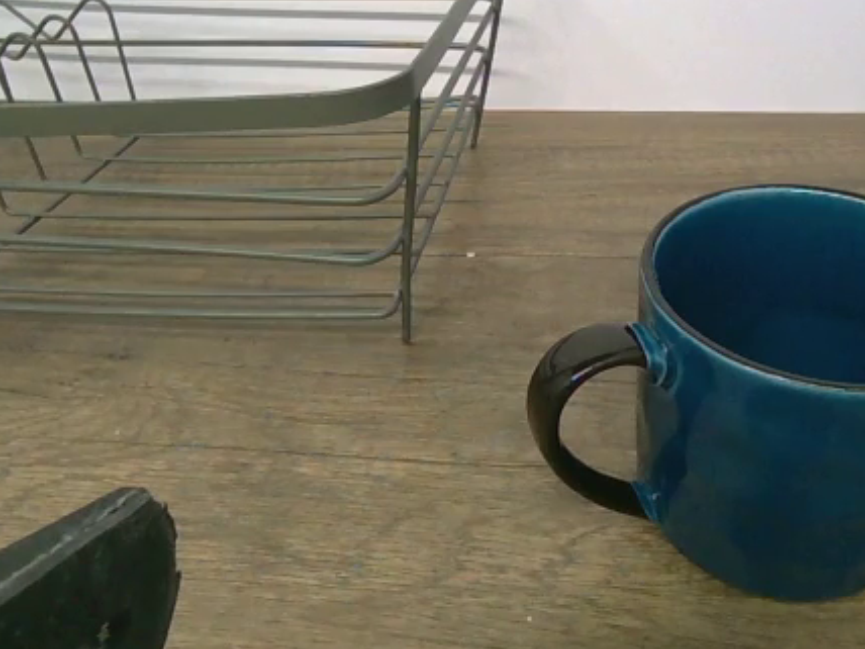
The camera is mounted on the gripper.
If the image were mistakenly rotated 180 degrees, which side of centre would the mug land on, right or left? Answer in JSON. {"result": "left"}
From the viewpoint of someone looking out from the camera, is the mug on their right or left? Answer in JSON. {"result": "right"}
